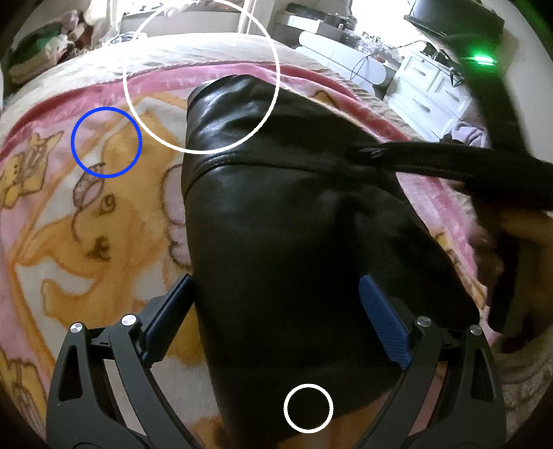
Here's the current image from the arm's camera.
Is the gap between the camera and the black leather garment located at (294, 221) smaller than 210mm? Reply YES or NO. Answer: YES
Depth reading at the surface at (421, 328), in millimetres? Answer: roughly 60mm
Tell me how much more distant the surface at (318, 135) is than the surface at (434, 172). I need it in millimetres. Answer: roughly 64mm
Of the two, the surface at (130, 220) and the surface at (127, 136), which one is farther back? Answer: the surface at (127, 136)
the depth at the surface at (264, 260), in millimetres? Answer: roughly 102mm
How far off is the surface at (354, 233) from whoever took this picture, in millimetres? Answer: roughly 122mm
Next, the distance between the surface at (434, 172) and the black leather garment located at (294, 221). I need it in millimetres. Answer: roughly 85mm
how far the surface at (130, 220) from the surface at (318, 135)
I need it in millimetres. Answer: roughly 187mm
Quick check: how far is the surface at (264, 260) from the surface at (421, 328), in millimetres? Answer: roughly 77mm
